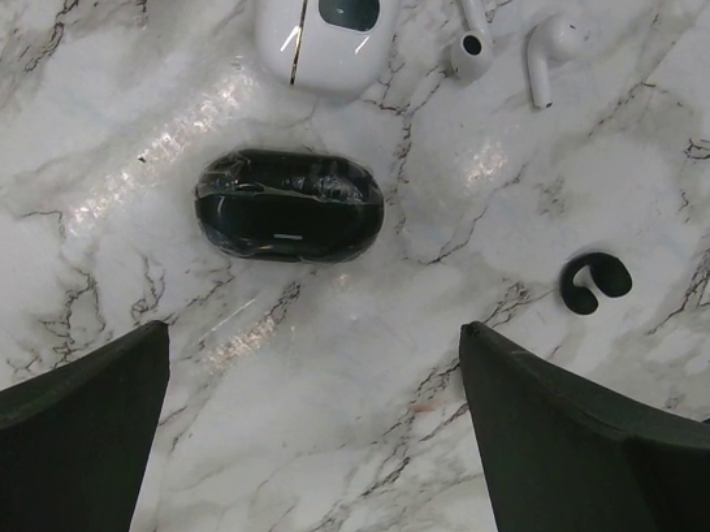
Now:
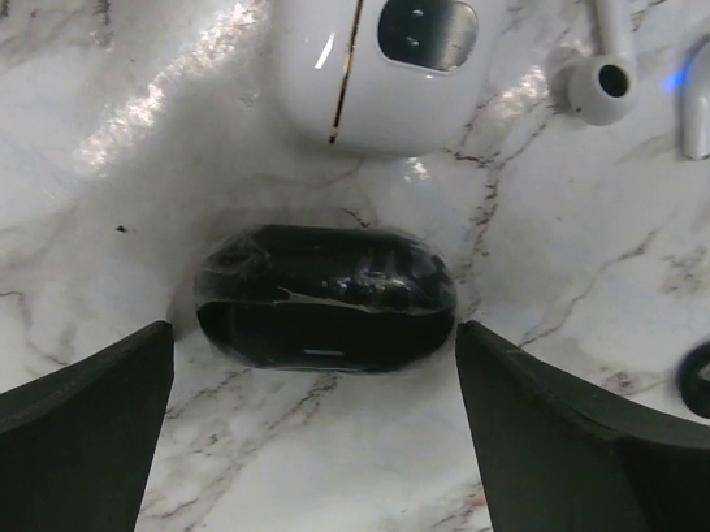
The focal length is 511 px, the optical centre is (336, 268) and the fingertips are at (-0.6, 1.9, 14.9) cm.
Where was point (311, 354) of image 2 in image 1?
[279, 238]
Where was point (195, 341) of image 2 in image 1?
[190, 254]
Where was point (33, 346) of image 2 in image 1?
[64, 259]
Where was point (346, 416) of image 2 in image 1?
[308, 324]
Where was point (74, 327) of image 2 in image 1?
[98, 241]
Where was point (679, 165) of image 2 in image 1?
[534, 115]
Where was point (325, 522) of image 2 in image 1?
[293, 429]
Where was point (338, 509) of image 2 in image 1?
[303, 416]
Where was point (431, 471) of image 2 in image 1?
[379, 378]
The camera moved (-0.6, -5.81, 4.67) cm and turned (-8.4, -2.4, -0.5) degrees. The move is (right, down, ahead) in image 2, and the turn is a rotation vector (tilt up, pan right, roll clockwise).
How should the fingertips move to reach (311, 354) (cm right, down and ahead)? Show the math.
In image 1: (279, 238)
Lens distortion: small
Without the rotation = (279, 238) rotated by (8.4, 2.4, 0.5) degrees = (300, 161)
Parallax in y = 161 - 354 = -193 px
Pixels from centre = 161 - 268 = -107 px
Depth = (focal length * move down - pixels from centre * move ahead) / parallax = (511 * (-5.81) - (-107) * 4.67) / (-193) = (-2968.91 - (-499.69)) / (-193) = -2469.22 / (-193) = 12.8 cm
Right of the camera = (x - centre x) * depth / focal length = (311 - 336) * 12.8 / 511 = -0.6 cm
Down from the camera = (y - centre y) * depth / focal length = (354 - 268) * 12.8 / 511 = 2.2 cm
From the fingertips = (right, down, depth) - fingertips = (-0.6, 2.2, 12.8) - (-0.6, 1.9, 14.9) = (0.0, 0.3, -2.1) cm
Between the fingers? maybe
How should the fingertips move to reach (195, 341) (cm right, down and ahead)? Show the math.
In image 1: (190, 254)
Lens distortion: small
Without the rotation = (190, 254) rotated by (8.4, 2.4, 0.5) degrees = (211, 178)
Parallax in y = 178 - 341 = -163 px
Pixels from centre = 178 - 268 = -90 px
Depth = (focal length * move down - pixels from centre * move ahead) / parallax = (511 * (-5.81) - (-90) * 4.67) / (-163) = (-2968.91 - (-420.3)) / (-163) = -2548.61 / (-163) = 15.6 cm
Right of the camera = (x - centre x) * depth / focal length = (195 - 336) * 15.6 / 511 = -4.3 cm
Down from the camera = (y - centre y) * depth / focal length = (341 - 268) * 15.6 / 511 = 2.2 cm
From the fingertips = (right, down, depth) - fingertips = (-4.3, 2.2, 15.6) - (-0.6, 1.9, 14.9) = (-3.7, 0.3, 0.7) cm
Between the fingers? maybe
